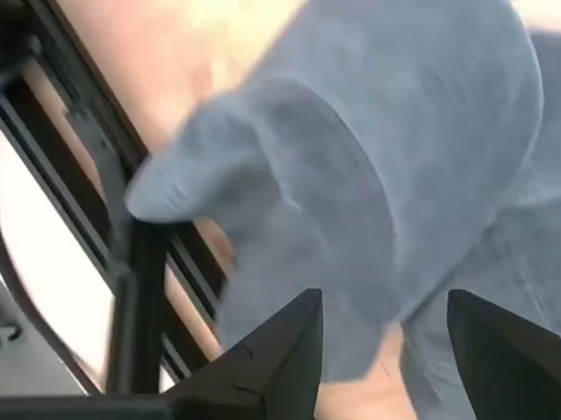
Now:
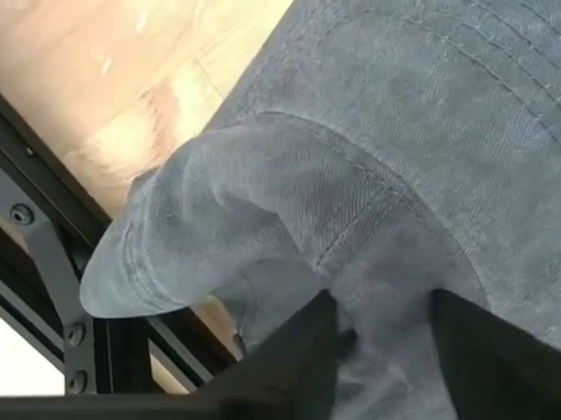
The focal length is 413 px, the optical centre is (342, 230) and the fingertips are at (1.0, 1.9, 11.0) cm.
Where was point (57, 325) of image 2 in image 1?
[106, 229]
